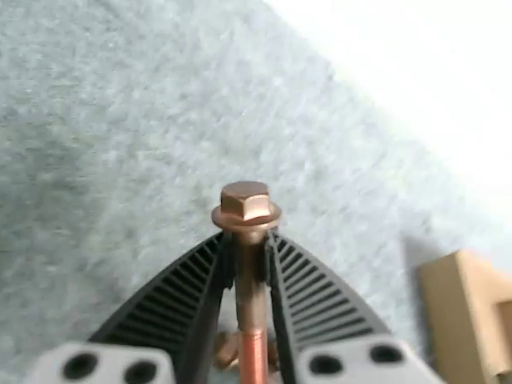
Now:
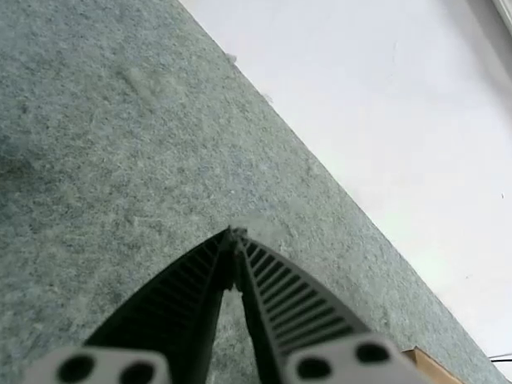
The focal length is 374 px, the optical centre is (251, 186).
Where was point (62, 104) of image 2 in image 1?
[38, 43]
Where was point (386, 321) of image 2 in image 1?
[427, 226]
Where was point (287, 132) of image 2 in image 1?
[297, 41]
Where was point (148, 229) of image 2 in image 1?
[156, 163]
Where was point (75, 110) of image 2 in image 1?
[52, 47]
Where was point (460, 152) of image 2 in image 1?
[498, 27]
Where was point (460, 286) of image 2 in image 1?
[508, 179]
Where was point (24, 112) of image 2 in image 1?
out of view
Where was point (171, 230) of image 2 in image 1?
[181, 161]
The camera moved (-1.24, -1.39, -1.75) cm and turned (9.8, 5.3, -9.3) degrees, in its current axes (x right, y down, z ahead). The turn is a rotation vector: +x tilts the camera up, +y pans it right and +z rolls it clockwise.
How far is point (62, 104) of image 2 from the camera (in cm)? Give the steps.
Match in image 1: (38, 43)
Lens distortion: small
With the camera's turn undone = (38, 43) rotated by (-9.8, -5.3, 9.3) degrees = (25, 72)
Disparity in x = 25 − 62 = -37 px
Pixels from centre = 25 − 251 = -226 px
Depth = (focal length × move right − pixels from centre × move ahead) / disparity = (374 × (-1.24) − (-226) × (-1.75)) / (-37) = (-463.76 − 395.5) / (-37) = -859.26 / (-37) = 23.2 cm
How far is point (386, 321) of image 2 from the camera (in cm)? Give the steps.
Match in image 1: (427, 226)
Lens distortion: small
With the camera's turn undone = (427, 226) rotated by (-9.8, -5.3, 9.3) degrees = (379, 315)
Disparity in x = 379 − 386 = -7 px, too small to triangulate
Depth ≈ 41.6 cm
